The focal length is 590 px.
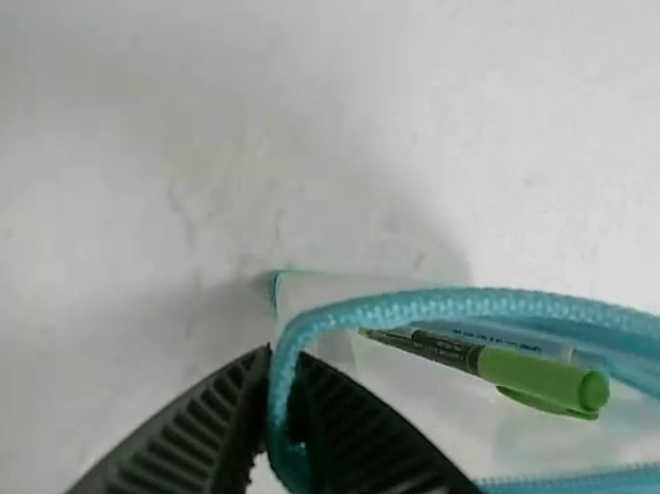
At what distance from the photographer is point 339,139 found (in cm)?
31.4

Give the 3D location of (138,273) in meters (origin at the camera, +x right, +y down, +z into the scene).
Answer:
(-0.094, 0.013, 0.287)

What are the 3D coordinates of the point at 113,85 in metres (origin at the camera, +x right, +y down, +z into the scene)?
(-0.109, -0.081, 0.292)

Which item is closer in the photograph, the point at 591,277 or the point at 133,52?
the point at 133,52

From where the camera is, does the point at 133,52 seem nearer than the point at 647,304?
Yes

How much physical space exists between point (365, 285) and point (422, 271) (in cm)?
3.4

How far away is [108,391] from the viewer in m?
0.28

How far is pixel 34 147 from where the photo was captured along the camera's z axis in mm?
281

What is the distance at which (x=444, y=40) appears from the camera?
1.088ft

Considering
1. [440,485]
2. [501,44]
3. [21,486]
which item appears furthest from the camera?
[501,44]

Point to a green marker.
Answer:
(535, 381)

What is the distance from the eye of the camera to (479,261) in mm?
325

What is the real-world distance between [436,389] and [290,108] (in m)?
0.16

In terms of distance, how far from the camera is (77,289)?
0.28 metres

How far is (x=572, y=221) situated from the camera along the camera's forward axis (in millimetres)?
338

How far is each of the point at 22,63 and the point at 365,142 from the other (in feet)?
0.58

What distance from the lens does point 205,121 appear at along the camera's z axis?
300mm

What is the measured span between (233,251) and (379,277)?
7.8cm
